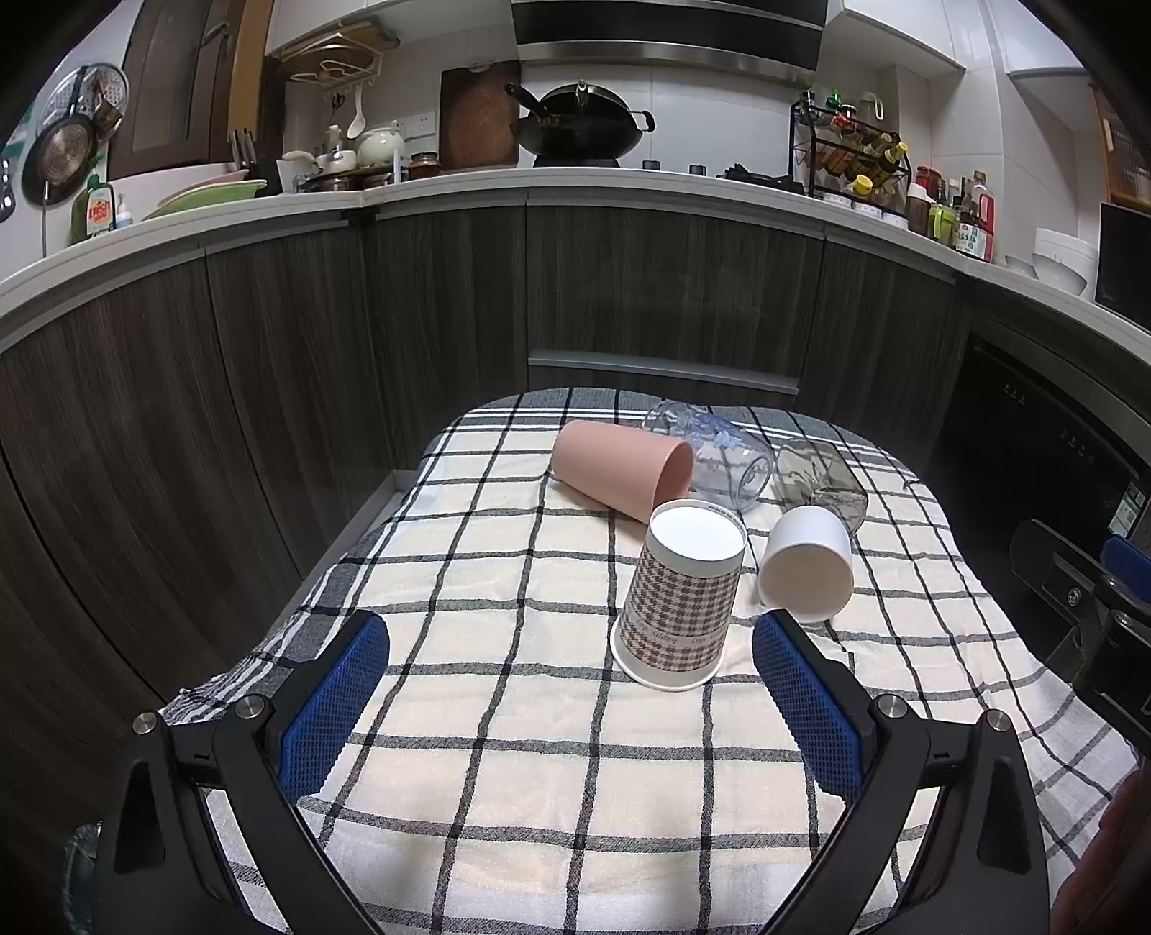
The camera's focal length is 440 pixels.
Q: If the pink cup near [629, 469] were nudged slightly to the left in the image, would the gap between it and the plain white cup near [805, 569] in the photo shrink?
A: no
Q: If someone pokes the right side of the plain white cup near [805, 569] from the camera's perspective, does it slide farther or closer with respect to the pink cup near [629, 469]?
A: closer
